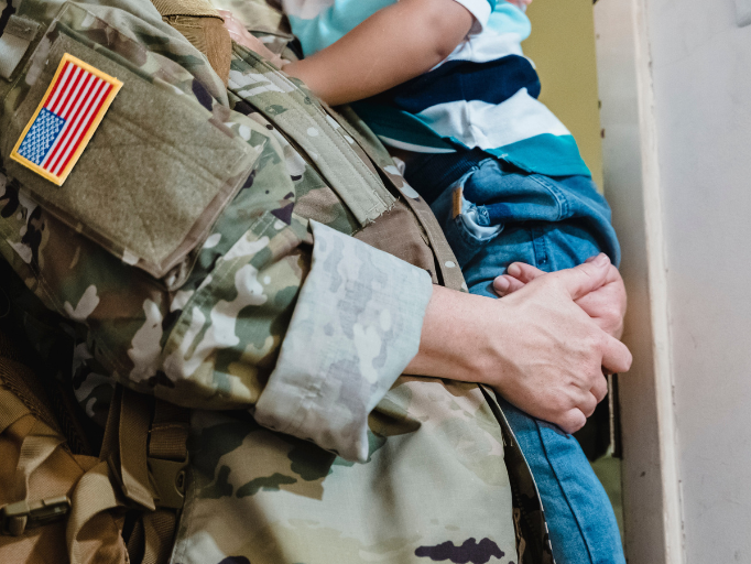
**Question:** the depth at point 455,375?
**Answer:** About 667 millimetres.

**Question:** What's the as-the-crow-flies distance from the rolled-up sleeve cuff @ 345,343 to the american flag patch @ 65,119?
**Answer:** About 259 millimetres.

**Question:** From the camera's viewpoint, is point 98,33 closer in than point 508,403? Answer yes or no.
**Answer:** Yes.

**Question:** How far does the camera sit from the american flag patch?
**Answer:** About 561 millimetres.

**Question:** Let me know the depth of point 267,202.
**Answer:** About 573 millimetres.

